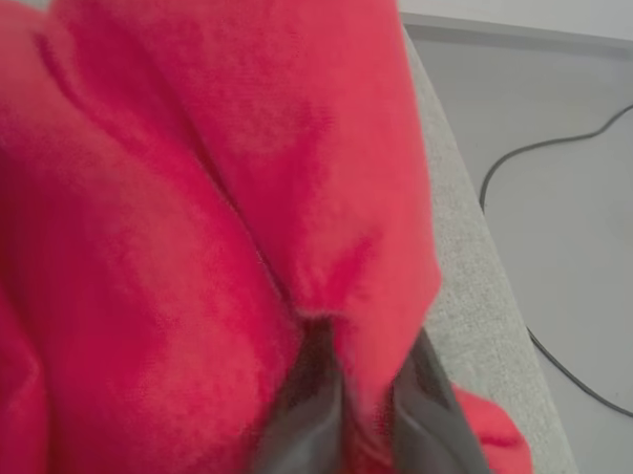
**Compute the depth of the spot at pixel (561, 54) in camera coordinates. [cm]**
86.0 cm

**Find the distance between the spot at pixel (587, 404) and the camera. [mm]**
653 mm

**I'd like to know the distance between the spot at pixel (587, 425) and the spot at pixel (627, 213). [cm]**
35.5 cm

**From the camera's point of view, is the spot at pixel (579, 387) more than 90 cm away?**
no

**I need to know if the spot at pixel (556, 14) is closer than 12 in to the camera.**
no

